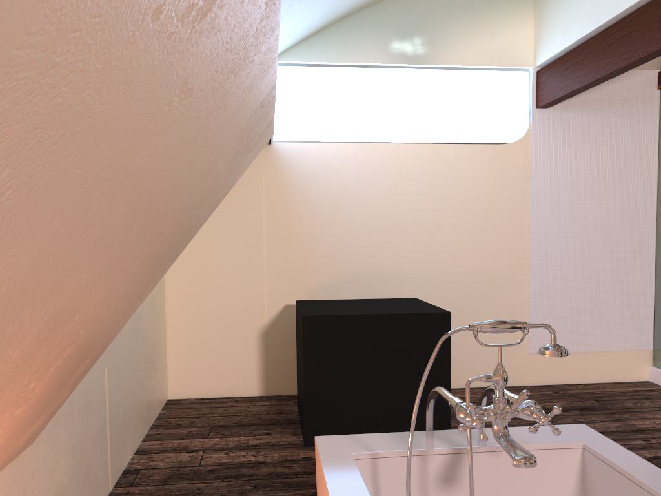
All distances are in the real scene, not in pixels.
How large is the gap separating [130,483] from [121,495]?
128mm

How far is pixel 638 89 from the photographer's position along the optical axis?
15.0ft

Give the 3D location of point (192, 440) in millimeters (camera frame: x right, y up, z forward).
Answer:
(-838, -1024, 3463)

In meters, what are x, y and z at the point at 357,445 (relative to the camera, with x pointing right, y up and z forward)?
(0.07, -0.47, 1.54)

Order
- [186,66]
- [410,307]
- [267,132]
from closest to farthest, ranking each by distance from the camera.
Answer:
1. [186,66]
2. [267,132]
3. [410,307]

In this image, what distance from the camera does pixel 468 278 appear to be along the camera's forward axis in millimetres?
4492

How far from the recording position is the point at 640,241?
4625mm

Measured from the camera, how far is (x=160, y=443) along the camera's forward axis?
3414 millimetres

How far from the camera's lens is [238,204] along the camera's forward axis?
4269mm

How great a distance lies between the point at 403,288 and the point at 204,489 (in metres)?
2.23

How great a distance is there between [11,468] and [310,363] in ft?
5.83

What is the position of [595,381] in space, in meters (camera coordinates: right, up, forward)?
(2.17, -0.90, 4.69)

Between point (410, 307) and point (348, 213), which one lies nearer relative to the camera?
point (410, 307)

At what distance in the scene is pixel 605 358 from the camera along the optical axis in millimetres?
4676

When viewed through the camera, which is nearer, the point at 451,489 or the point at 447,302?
the point at 451,489

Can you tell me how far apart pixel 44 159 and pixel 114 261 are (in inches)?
22.1

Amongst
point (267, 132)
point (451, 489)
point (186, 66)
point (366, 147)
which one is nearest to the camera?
point (186, 66)

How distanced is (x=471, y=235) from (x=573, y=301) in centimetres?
101

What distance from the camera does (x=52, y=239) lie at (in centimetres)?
65

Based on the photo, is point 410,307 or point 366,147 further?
point 366,147

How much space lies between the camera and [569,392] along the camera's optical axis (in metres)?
4.42

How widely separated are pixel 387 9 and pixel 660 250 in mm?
2880

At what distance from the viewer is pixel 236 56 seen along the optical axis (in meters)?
0.82
